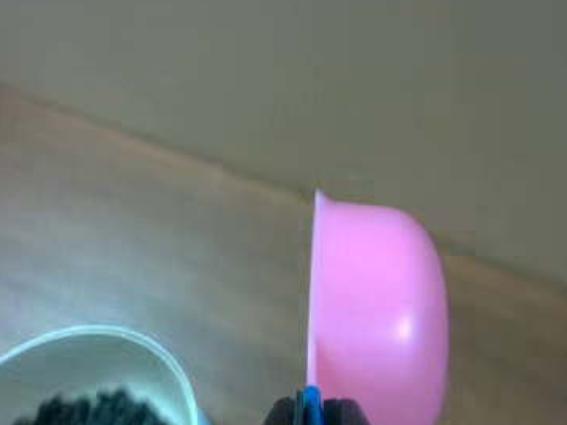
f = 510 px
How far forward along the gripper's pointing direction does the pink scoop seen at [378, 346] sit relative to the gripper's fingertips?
2.7 cm

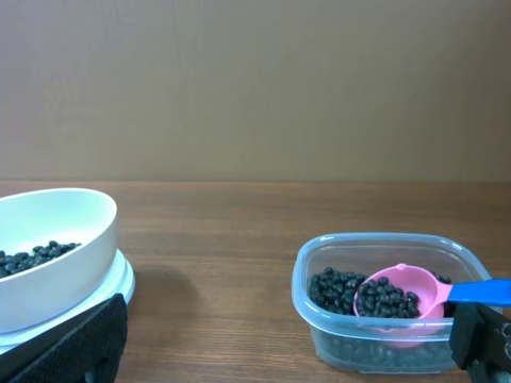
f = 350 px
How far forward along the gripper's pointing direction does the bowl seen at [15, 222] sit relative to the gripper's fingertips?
24.4 cm

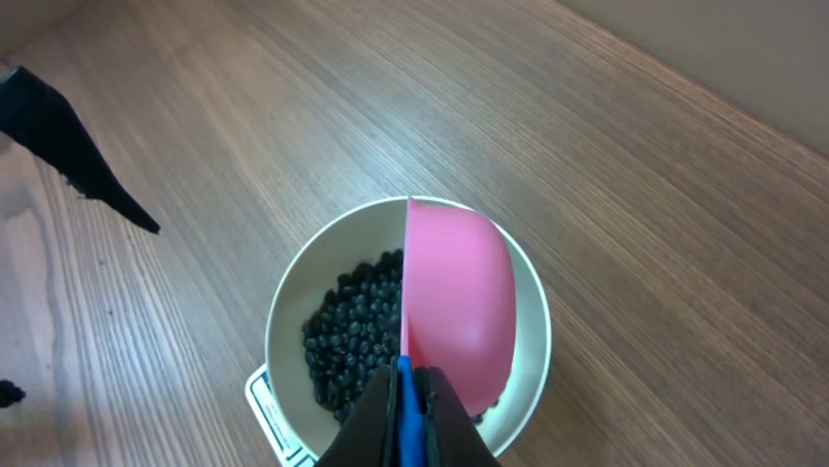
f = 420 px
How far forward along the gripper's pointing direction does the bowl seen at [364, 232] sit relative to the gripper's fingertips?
19.8 cm

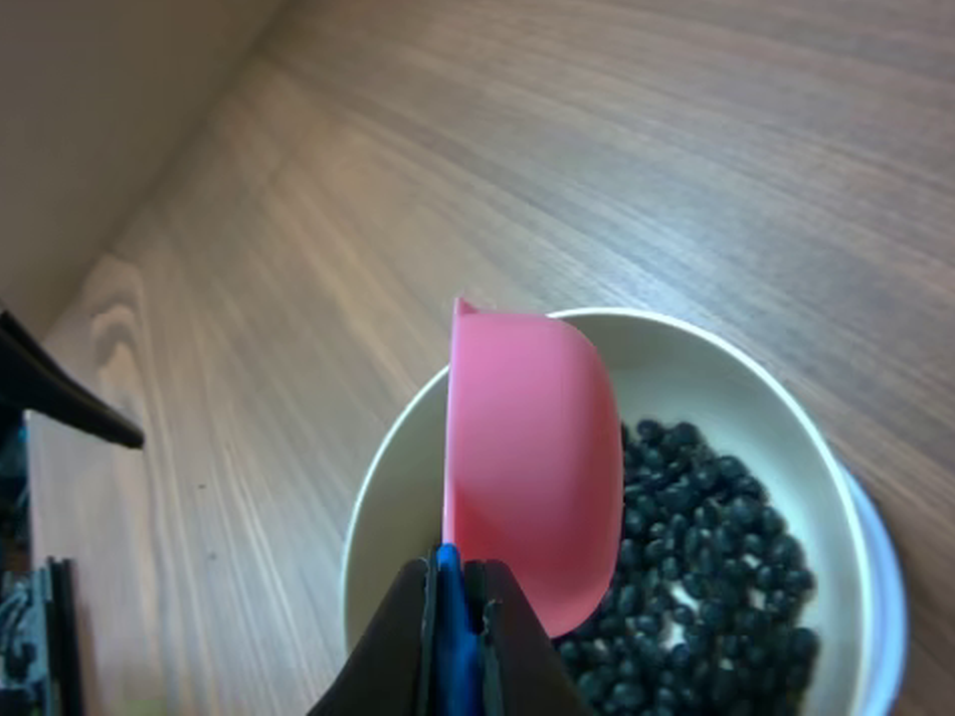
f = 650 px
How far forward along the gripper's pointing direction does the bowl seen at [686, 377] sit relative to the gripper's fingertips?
13.0 cm

